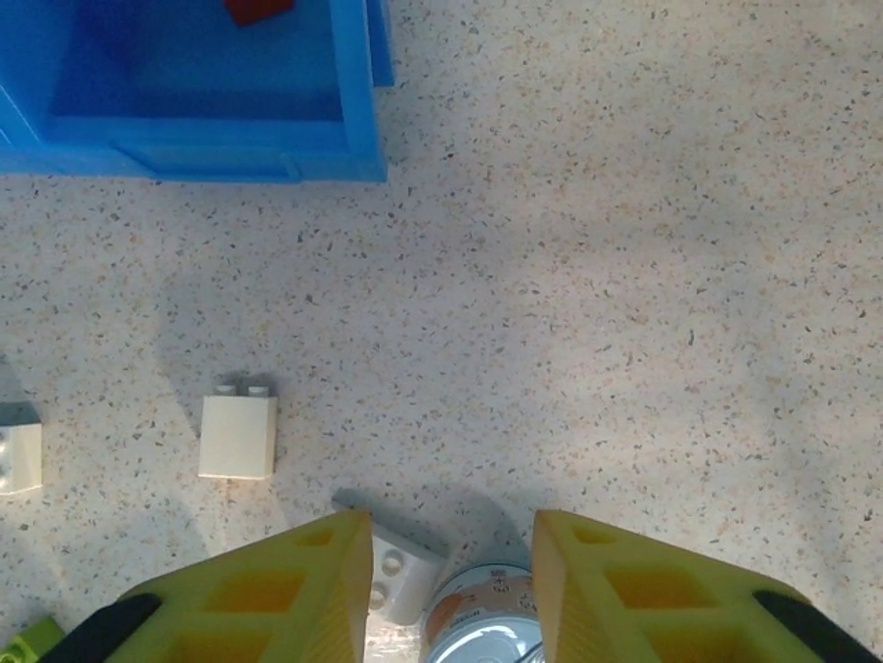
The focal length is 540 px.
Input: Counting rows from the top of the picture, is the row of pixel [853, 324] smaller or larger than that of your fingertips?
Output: smaller
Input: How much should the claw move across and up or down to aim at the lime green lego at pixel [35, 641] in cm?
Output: left: 19.1 and down: 16.4
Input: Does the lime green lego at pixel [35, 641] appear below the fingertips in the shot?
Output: yes
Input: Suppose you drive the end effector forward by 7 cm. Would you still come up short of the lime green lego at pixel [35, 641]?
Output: yes
